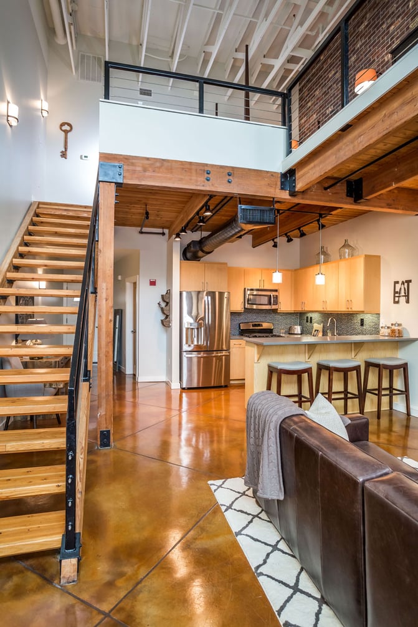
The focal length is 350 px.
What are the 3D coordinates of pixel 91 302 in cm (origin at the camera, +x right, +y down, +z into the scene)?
(-118, -11, 353)

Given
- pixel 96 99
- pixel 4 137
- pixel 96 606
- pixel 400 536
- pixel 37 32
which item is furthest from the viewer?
pixel 96 99

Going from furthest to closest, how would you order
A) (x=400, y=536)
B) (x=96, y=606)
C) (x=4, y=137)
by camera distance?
(x=4, y=137), (x=96, y=606), (x=400, y=536)

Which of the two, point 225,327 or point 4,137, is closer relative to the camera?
point 4,137

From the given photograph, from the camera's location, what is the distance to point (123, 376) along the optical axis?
7.74 metres

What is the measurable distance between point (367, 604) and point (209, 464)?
6.75 ft

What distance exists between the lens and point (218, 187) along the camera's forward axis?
12.7ft

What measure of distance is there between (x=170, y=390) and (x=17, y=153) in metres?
4.34

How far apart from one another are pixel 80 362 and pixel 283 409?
1261 mm

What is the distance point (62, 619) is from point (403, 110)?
3615 millimetres

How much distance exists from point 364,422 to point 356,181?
9.71 feet

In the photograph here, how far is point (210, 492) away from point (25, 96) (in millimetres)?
5795

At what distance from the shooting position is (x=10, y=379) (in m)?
2.73

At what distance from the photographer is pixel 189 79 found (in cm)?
388

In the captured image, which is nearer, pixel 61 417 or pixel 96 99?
pixel 61 417

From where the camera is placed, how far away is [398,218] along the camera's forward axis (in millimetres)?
5168

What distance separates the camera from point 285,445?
6.45ft

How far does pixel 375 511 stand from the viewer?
1.25 m

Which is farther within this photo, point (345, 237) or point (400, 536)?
point (345, 237)

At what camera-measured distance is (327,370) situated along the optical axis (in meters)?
4.98

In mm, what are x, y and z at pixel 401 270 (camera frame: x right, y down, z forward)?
(2789, -618, 5098)

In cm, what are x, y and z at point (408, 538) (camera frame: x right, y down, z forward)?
(62, 70, 109)

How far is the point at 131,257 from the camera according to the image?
771 cm
